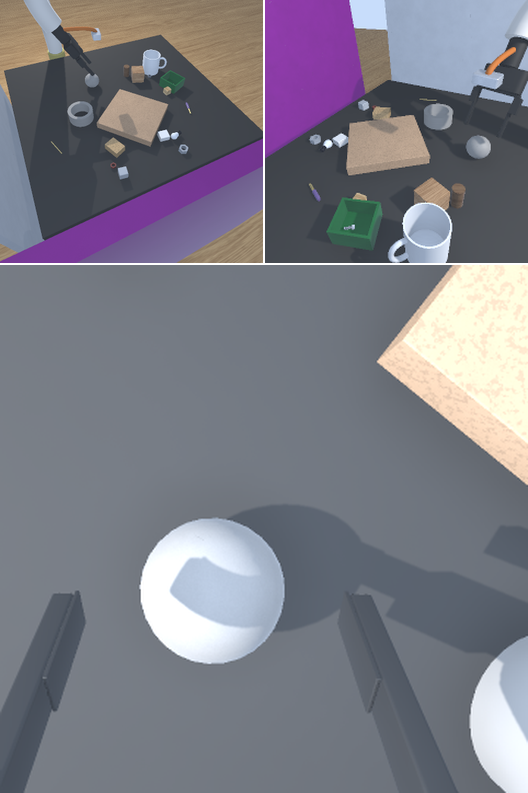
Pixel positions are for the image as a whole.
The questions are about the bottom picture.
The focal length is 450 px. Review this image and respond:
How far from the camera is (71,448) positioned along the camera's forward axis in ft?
0.748

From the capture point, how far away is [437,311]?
0.217m

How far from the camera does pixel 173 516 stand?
23.7cm

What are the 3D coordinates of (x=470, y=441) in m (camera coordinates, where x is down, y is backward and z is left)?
(-0.047, -0.257, -0.109)

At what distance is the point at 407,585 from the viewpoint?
0.257m

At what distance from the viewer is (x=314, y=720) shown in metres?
0.254

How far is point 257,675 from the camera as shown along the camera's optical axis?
0.248 metres

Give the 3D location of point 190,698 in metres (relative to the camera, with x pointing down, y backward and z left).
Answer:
(0.093, -0.244, 0.041)

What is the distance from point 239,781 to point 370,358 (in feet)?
0.794

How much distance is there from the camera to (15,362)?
0.728 feet

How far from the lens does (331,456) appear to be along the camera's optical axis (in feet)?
0.811

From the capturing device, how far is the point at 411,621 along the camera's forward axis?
258 millimetres

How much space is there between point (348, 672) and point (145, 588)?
0.421 ft

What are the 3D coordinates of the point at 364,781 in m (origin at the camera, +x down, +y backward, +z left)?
(0.141, -0.259, -0.055)
